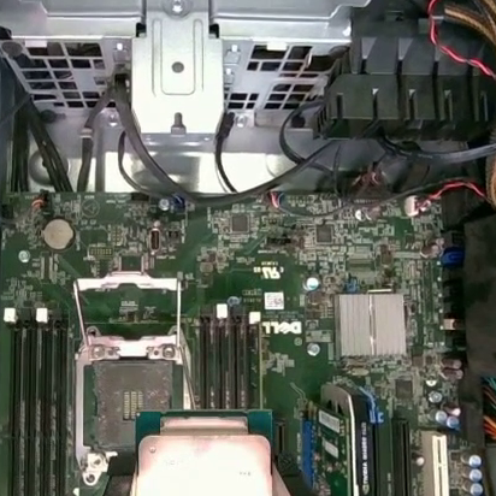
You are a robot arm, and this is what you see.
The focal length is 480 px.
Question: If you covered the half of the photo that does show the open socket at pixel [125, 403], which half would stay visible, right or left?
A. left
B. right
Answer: B.

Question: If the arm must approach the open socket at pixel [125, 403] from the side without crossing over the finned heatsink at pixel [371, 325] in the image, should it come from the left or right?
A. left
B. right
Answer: A.

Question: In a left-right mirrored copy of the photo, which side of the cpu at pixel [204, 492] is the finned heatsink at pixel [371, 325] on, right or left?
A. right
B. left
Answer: B.

